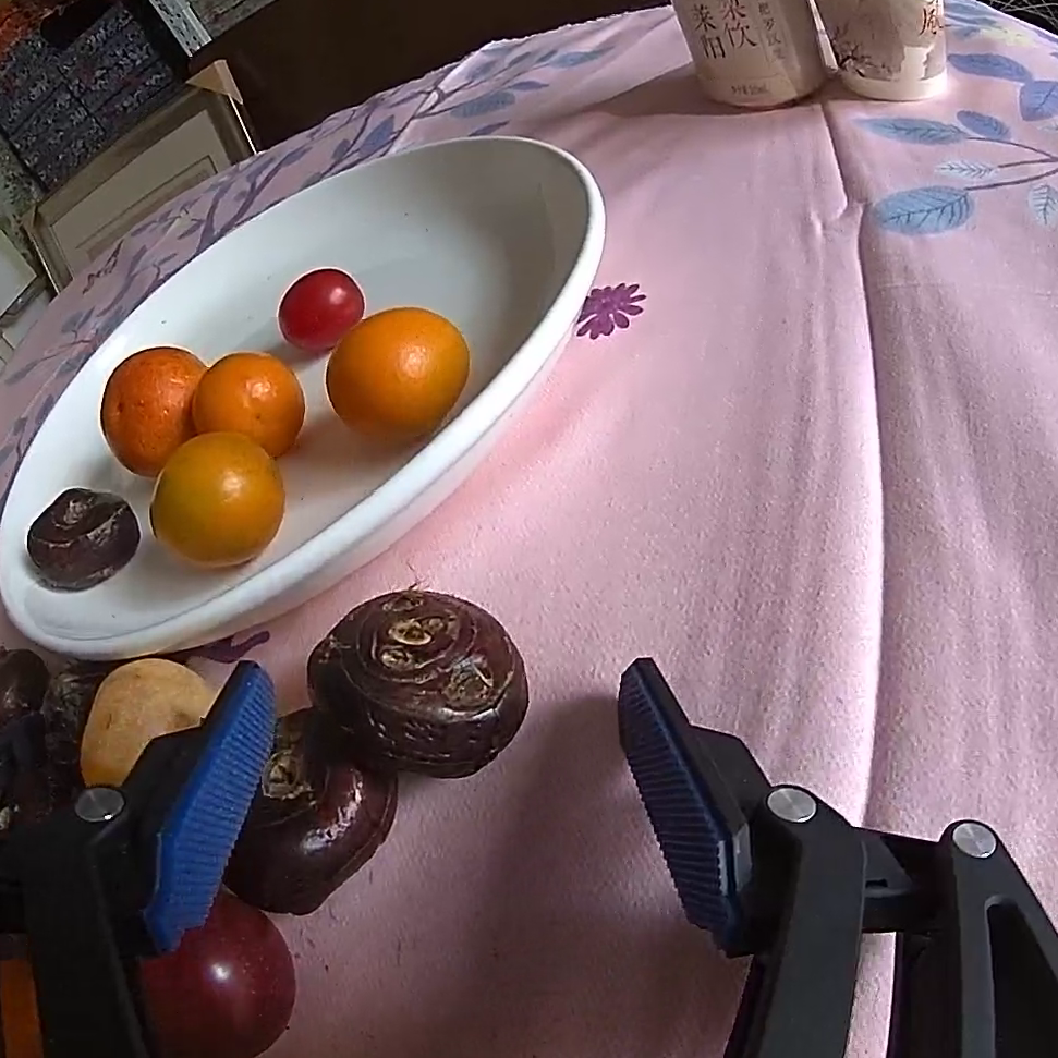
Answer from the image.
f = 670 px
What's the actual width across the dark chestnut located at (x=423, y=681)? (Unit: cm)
around 3.6 cm
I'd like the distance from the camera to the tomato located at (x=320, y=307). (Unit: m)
around 0.227 m
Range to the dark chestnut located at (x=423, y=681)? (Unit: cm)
around 11.5 cm
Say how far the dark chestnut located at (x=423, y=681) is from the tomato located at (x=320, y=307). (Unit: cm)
around 15.5 cm
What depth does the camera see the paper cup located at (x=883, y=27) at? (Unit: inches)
around 6.9 in
